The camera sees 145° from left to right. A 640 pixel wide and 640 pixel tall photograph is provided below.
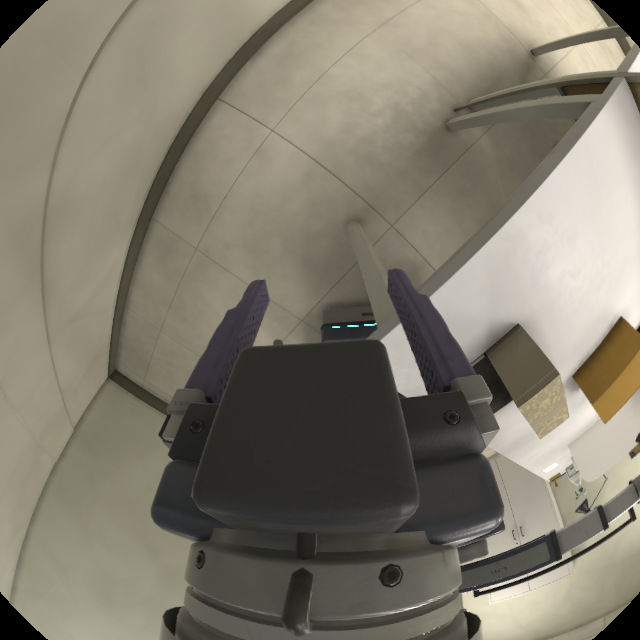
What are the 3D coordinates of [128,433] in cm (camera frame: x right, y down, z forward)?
(-135.6, 80.4, 130.5)

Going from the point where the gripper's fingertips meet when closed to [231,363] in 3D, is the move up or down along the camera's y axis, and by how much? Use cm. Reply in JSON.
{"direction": "down", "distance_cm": 4.2}

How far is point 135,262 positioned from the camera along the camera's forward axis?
1.023 meters

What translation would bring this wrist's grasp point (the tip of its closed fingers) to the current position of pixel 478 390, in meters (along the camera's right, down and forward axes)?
(0.047, 0.046, -0.098)

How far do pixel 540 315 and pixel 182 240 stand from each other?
4.049 feet

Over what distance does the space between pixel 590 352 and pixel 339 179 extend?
37.58 inches

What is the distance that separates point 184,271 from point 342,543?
1254mm

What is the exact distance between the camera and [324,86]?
0.638 meters

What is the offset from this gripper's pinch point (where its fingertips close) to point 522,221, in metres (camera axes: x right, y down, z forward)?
(0.233, -0.092, 0.048)

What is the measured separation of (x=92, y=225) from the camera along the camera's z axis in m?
0.543

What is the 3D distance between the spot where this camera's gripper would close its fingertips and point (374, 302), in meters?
0.270

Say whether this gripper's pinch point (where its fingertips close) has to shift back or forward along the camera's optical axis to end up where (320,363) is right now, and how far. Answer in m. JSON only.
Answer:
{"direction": "back", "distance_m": 0.121}

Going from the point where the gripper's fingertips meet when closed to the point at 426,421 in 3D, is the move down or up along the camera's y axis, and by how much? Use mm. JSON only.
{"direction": "down", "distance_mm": 48}

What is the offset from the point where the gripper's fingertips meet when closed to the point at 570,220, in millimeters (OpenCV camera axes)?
(330, -110, 33)

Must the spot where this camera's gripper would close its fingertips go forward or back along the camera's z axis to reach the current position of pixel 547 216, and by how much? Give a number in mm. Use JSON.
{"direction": "forward", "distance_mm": 38}

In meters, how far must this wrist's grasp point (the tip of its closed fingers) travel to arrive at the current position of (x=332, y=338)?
0.787

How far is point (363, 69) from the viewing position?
0.588 m

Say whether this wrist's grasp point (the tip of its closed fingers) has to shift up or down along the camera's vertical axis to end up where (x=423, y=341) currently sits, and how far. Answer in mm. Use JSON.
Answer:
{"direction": "down", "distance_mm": 32}

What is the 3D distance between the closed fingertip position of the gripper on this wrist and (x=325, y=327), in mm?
853

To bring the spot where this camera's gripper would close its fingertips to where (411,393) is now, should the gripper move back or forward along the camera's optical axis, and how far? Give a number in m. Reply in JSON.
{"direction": "forward", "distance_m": 0.206}
